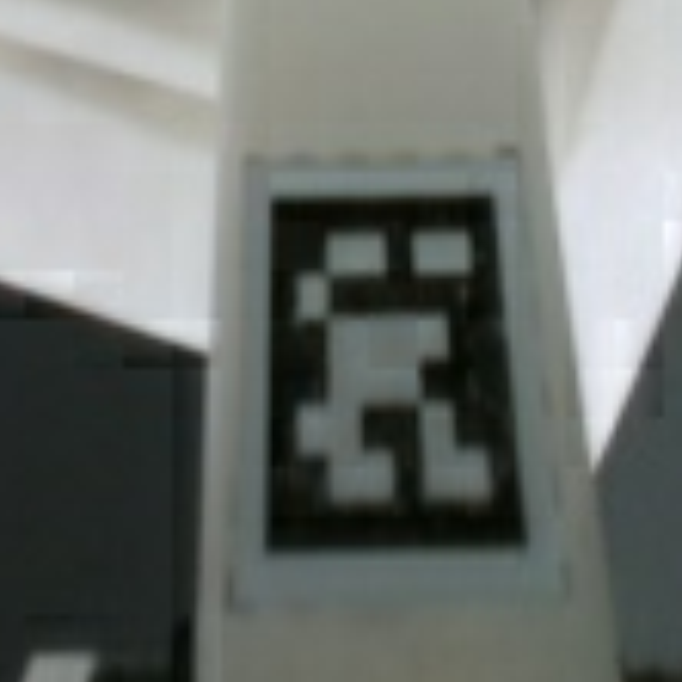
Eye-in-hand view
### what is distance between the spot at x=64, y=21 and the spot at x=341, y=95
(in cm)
roughly 5.7 centimetres

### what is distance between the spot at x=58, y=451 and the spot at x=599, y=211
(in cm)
roughly 10.9 centimetres

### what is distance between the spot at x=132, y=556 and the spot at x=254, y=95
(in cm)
roughly 13.2 centimetres

